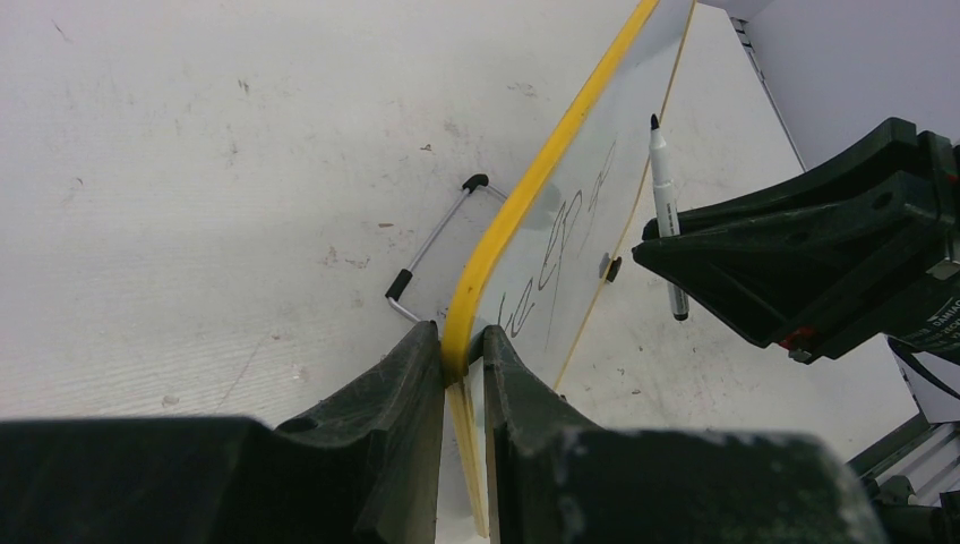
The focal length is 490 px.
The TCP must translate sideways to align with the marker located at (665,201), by ten centimetres right.
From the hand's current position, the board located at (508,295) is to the right.
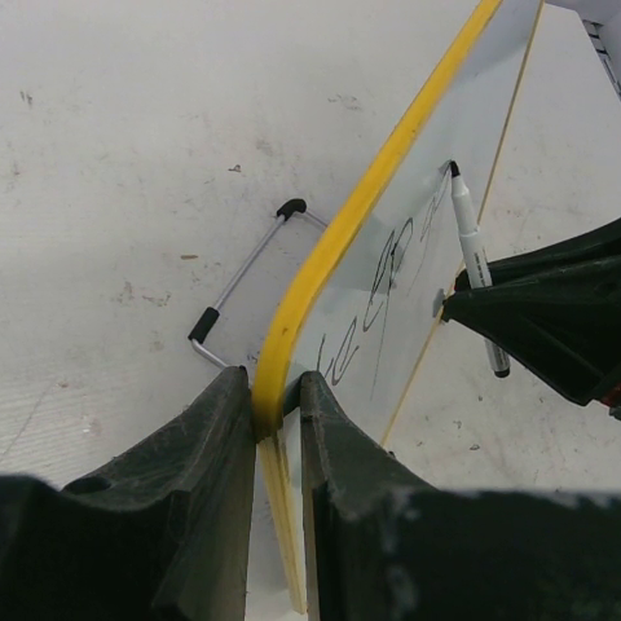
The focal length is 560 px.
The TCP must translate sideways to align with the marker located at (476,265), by nine centimetres right.
